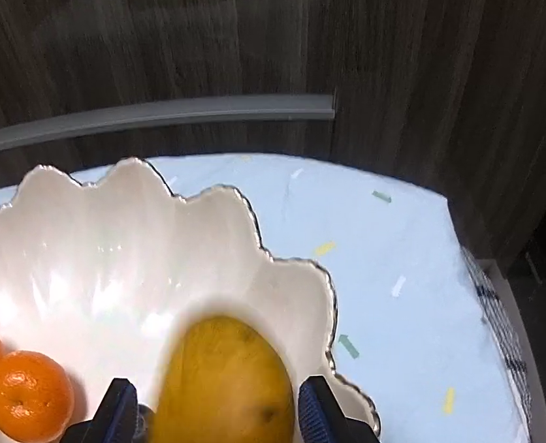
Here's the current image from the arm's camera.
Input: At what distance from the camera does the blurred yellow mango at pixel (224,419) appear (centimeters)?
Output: Approx. 8.1 cm.
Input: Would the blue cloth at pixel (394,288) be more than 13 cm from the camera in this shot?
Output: Yes.
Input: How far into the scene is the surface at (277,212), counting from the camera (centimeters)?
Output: Approx. 27.5 cm.
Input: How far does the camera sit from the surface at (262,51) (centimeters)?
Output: Approx. 44.2 cm.
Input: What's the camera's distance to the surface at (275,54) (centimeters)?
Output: Approx. 44.4 cm.
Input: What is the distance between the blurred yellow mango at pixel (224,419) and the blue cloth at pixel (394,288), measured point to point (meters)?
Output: Approx. 0.171 m.
